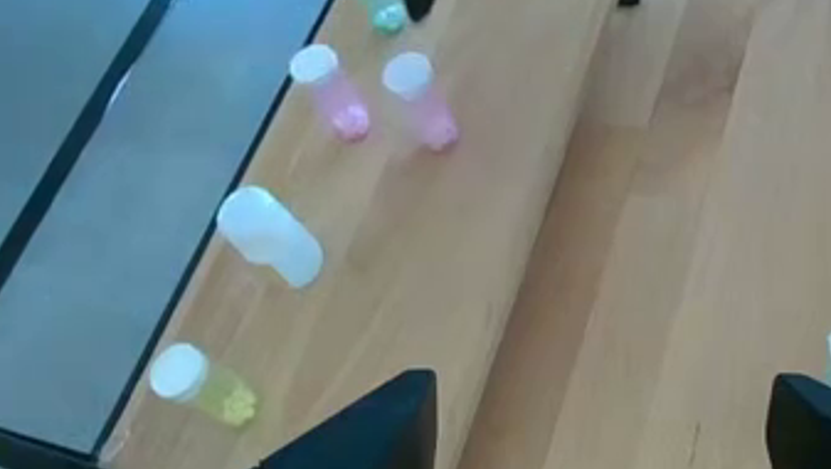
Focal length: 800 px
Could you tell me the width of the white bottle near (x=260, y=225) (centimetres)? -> ~3.4 cm.
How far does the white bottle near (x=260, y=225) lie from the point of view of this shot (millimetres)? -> ~410 mm.
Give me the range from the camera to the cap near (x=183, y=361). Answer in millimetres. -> ~379 mm.
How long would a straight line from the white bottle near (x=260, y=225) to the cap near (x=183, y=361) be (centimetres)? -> ~7.8 cm.
